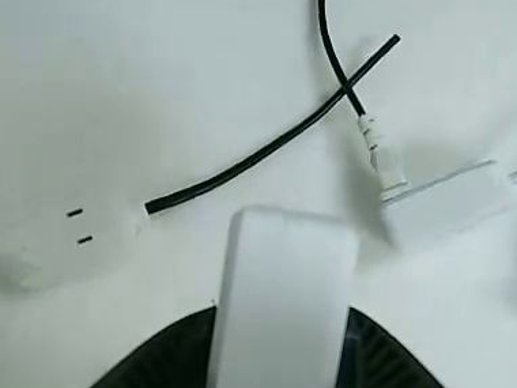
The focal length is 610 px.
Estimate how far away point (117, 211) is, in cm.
24.4
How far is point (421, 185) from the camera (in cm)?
23.2
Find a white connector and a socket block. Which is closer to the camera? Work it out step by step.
White connector: pixel (275, 361), depth ≈ 11.4 cm
Socket block: pixel (63, 241), depth ≈ 23.7 cm
Depths: 11.4 < 23.7
Closer: white connector
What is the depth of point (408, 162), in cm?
26.5
